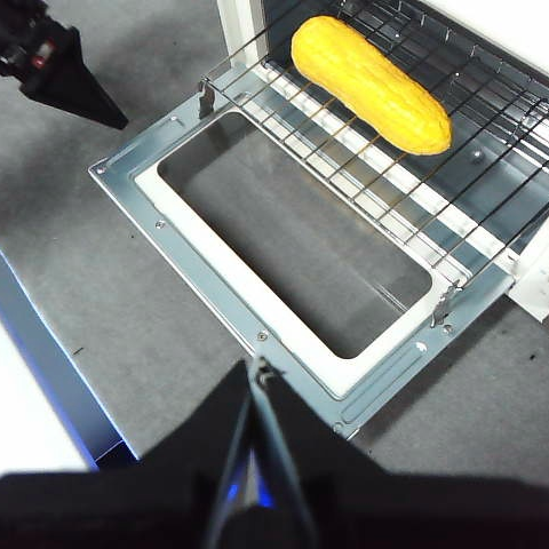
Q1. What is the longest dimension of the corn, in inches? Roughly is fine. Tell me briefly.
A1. Measured along its longest side, the corn is about 5 inches.

